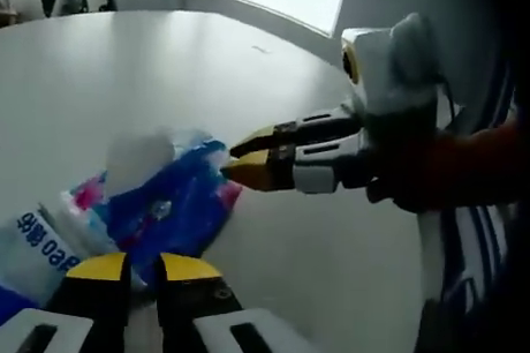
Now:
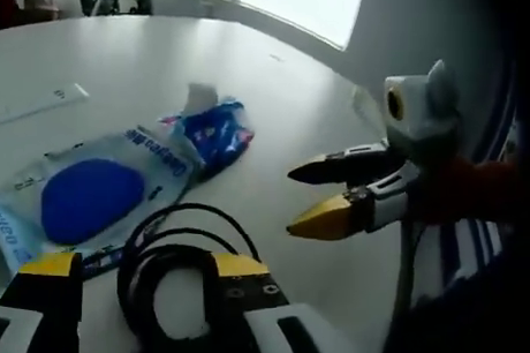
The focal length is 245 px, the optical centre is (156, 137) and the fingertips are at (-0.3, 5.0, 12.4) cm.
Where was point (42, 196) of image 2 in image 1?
out of view
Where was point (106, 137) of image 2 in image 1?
out of view
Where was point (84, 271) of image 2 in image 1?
out of view
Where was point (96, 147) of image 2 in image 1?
out of view
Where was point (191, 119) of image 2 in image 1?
[121, 200]
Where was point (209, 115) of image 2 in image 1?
[159, 182]
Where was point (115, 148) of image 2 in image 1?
[1, 252]
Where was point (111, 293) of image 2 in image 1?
out of view
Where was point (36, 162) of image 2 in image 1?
out of view
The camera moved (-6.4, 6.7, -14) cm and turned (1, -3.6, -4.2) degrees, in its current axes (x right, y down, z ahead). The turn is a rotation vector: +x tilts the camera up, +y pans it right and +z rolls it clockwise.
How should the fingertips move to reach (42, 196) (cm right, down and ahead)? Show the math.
Match in image 1: out of view, so can't triangulate
Depth ≈ 21.7 cm
Right of the camera ≈ -11.2 cm
Down from the camera ≈ 5.8 cm
From the fingertips = (right, down, depth) − fingertips = (-11.2, 5.8, 21.7) − (-0.3, 5.0, 12.4) = (-10.9, 0.8, 9.3) cm
Between the fingers? no
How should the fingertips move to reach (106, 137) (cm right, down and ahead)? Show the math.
Match in image 1: out of view, so can't triangulate
Depth ≈ 29.5 cm
Right of the camera = (x − centre x) × depth / focal length = (106 − 156) × 29.5 / 245 = -6.0 cm
Down from the camera = (y − centre y) × depth / focal length = (137 − 137) × 29.5 / 245 = 0.0 cm
From the fingertips = (right, down, depth) − fingertips = (-6.0, 0.0, 29.5) − (-0.3, 5.0, 12.4) = (-5.7, -5.0, 17.1) cm
Between the fingers? no
